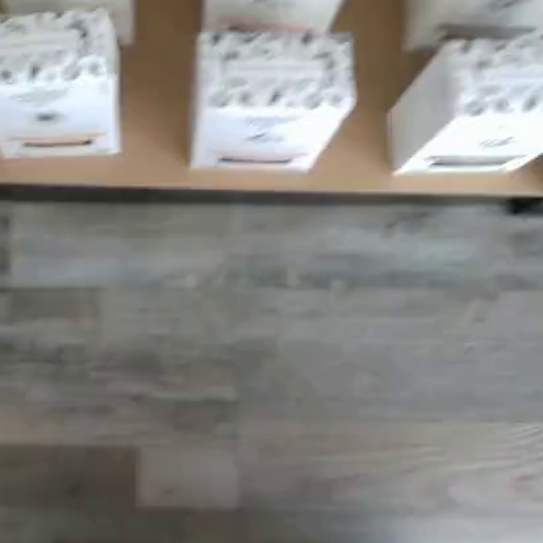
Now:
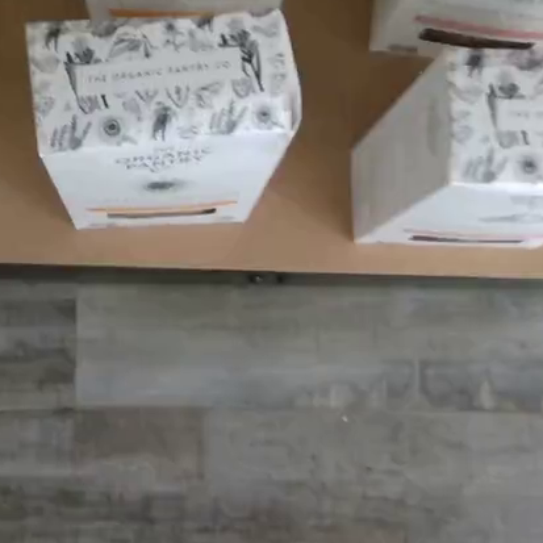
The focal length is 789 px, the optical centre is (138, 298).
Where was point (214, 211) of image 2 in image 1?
[92, 142]
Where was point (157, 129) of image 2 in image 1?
[31, 76]
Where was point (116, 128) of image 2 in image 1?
[7, 75]
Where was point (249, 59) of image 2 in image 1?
[84, 36]
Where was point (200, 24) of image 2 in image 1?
[56, 16]
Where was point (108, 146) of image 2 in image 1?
[3, 86]
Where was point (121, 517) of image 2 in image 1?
[41, 361]
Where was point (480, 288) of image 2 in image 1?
[291, 204]
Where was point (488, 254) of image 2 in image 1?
[279, 173]
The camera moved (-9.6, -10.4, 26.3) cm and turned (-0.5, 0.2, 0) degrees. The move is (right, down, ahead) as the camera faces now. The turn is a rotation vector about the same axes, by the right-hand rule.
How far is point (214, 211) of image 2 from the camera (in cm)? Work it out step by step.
Same point in image 1: (92, 142)
Lens distortion: small
Corrected for the turn = (92, 142) rotated by (0.5, -0.2, 0) degrees = (89, 135)
Disparity in x = 89 − 214 = -125 px
Pixels from centre = 89 − 138 = -49 px
Depth = (focal length × move right − pixels from centre × move ahead) / disparity = (789 × (-9.6) − (-49) × 26.3) / (-125) = (-7574.4 − (-1288.7)) / (-125) = -6285.7 / (-125) = 50.3 cm
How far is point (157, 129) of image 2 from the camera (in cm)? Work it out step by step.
Same point in image 1: (31, 76)
Lens distortion: small
Corrected for the turn = (31, 76) rotated by (0.5, -0.2, 0) degrees = (28, 68)
Disparity in x = 28 − 157 = -129 px
Pixels from centre = 28 − 138 = -110 px
Depth = (focal length × move right − pixels from centre × move ahead) / disparity = (789 × (-9.6) − (-110) × 26.3) / (-129) = (-7574.4 − (-2893)) / (-129) = -4681.4 / (-129) = 36.3 cm
